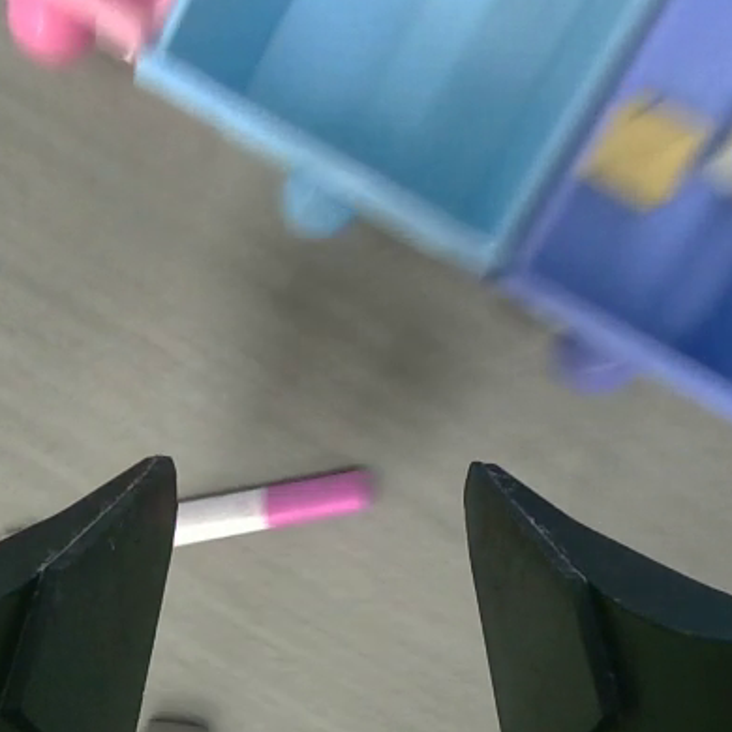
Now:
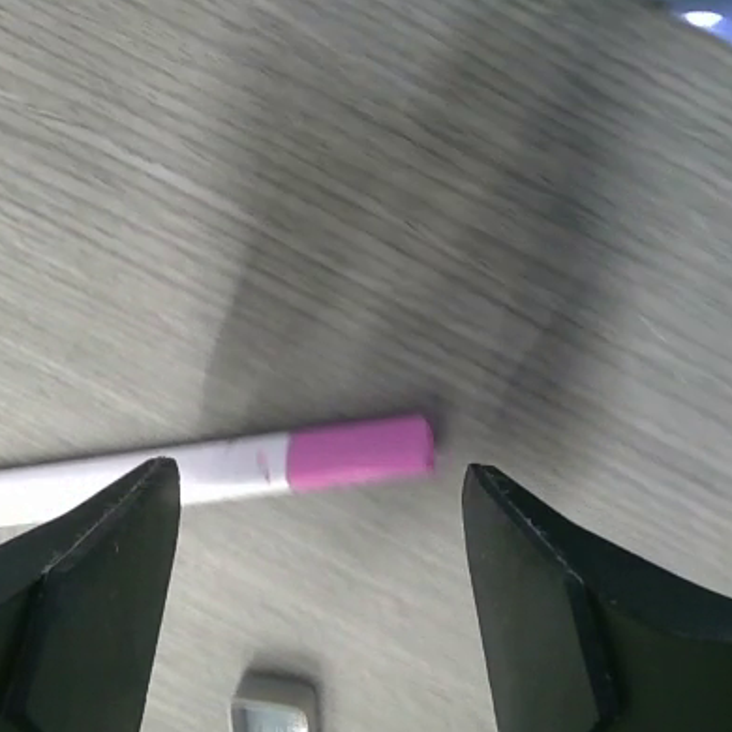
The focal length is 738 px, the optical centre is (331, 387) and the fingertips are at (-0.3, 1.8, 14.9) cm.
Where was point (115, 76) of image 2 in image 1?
[119, 260]
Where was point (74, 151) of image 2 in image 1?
[81, 303]
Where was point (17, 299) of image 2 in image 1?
[15, 405]
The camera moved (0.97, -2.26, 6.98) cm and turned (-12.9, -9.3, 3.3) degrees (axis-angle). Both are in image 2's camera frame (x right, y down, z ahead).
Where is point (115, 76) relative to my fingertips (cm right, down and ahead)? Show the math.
Same point in image 1: (119, 260)
Lens distortion: small
Corrected for the turn = (119, 260) rotated by (12.9, 9.3, -3.3) degrees = (223, 96)
Shift in x = 223 - 115 = 108 px
Pixels from centre = 223 - 331 = -108 px
Depth = (focal length * move right - pixels from centre * move ahead) / shift = (738 * 0.97 - (-108) * 6.98) / 108 = (715.86 - (-753.84)) / 108 = 1469.7 / 108 = 13.6 cm
Right of the camera = (x - centre x) * depth / focal length = (115 - 331) * 13.6 / 738 = -4.0 cm
Down from the camera = (y - centre y) * depth / focal length = (76 - 387) * 13.6 / 738 = -5.7 cm
Offset = (right, down, depth) - fingertips = (-4.0, -5.7, 13.6) - (-0.3, 1.8, 14.9) = (-3.7, -7.5, -1.3) cm
Between the fingers? no
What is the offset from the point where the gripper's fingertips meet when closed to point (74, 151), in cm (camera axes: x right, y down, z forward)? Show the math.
Same point in image 1: (81, 303)
Lens distortion: small
Corrected for the turn = (81, 303) rotated by (12.9, 9.3, -3.3) degrees = (191, 146)
Shift in x = 191 - 74 = 117 px
Pixels from centre = 191 - 331 = -140 px
Depth = (focal length * move right - pixels from centre * move ahead) / shift = (738 * 0.97 - (-140) * 6.98) / 117 = (715.86 - (-977.2)) / 117 = 1693.06 / 117 = 14.5 cm
Right of the camera = (x - centre x) * depth / focal length = (74 - 331) * 14.5 / 738 = -5.0 cm
Down from the camera = (y - centre y) * depth / focal length = (151 - 387) * 14.5 / 738 = -4.6 cm
Offset = (right, down, depth) - fingertips = (-5.0, -4.6, 14.5) - (-0.3, 1.8, 14.9) = (-4.7, -6.4, -0.4) cm
Between the fingers? no
